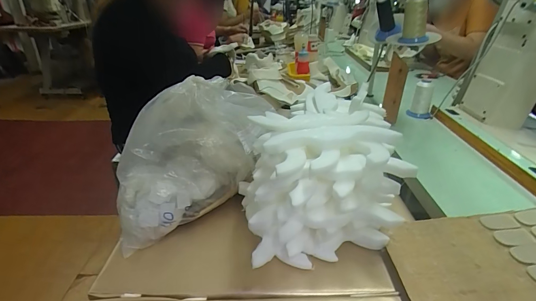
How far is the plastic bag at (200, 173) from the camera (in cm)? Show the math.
Endpoints: (117, 202), (274, 110)
Real span ≈ 32.9 cm
Apparent span = √((274 − 117)² + (202 − 110)²) = 182 px
Focal length ≈ 310 px
Distance = focal length × real span ÷ apparent span = 310 × 32.9 ÷ 182 = 56.0 cm
